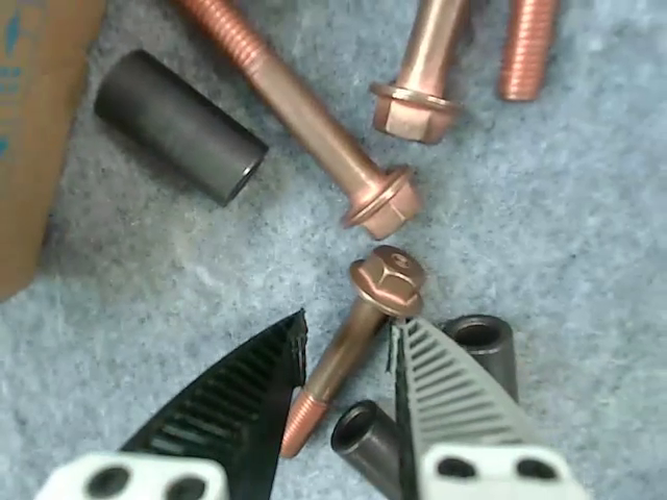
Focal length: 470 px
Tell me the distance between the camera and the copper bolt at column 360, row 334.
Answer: 12.3 centimeters.
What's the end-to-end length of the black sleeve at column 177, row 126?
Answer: 3.5 centimeters.
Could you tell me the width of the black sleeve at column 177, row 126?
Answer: 1.5 centimeters.
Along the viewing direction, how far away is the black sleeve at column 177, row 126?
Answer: 9.8 centimeters.
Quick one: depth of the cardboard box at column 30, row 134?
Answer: 9.7 centimeters.
